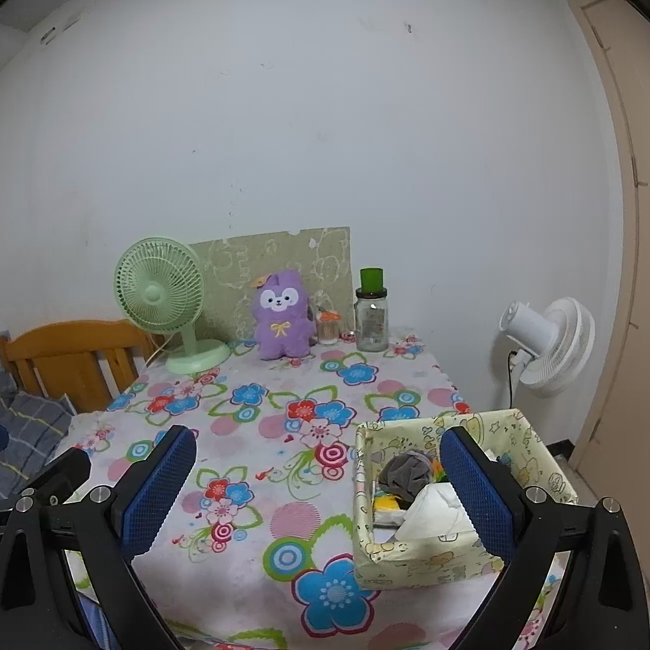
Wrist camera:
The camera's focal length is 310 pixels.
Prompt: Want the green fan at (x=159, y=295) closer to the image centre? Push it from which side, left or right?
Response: left

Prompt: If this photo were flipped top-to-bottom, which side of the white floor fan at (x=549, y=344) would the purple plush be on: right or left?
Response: left

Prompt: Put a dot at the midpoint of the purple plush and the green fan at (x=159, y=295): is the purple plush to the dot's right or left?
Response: right

